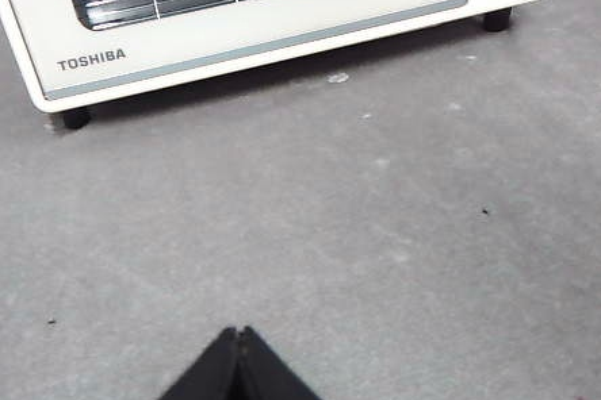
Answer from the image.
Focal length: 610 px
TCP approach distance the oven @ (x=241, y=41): 311 mm
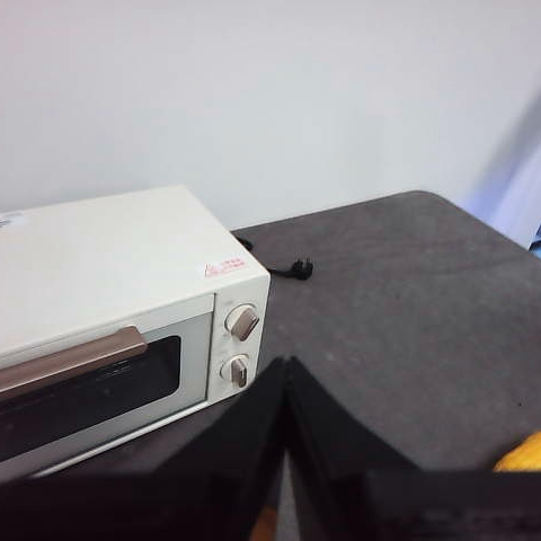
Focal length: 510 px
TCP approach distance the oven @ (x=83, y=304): 302 mm
